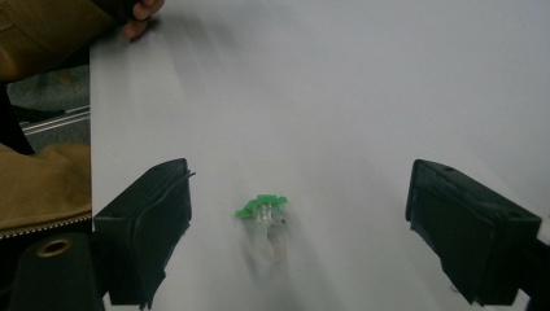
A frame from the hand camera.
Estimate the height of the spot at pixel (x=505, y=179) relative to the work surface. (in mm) approx. 0 millimeters
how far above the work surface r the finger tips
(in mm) approx. 55 millimeters
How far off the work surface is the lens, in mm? approx. 149 millimeters
